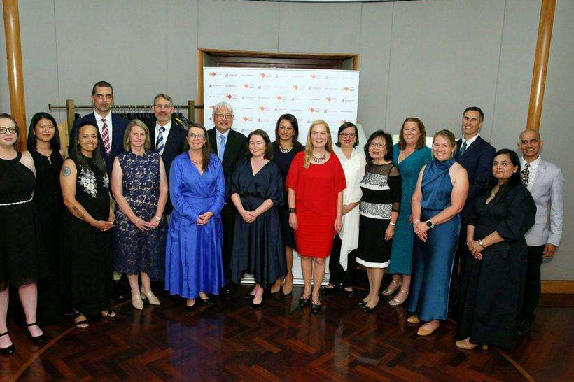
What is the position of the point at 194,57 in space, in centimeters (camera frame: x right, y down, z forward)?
(-120, -174, 527)

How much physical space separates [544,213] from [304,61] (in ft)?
11.5

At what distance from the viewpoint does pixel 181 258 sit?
3.51 m

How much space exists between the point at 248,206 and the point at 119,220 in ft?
3.58

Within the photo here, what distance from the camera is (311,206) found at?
139 inches

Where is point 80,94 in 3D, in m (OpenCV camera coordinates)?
(-2.44, -1.14, 4.78)

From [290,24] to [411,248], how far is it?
335cm

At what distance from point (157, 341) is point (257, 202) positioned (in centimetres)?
137

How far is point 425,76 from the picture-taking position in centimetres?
527

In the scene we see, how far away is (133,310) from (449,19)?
4875 millimetres

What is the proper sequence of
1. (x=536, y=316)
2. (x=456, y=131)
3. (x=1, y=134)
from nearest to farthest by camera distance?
(x=1, y=134)
(x=536, y=316)
(x=456, y=131)

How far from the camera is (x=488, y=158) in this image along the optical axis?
11.5 feet

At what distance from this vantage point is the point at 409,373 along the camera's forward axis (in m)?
2.86

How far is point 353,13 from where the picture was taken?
5318mm

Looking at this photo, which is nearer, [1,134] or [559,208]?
[1,134]

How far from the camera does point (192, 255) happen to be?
11.5 feet

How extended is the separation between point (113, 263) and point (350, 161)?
2.27 metres

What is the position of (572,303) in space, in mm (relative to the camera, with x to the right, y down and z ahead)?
(2948, 1165, 4290)

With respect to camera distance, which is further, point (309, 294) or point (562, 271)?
point (562, 271)

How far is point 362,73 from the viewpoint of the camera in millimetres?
5401

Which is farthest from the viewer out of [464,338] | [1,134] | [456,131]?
[456,131]

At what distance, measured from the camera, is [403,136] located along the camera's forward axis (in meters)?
3.65
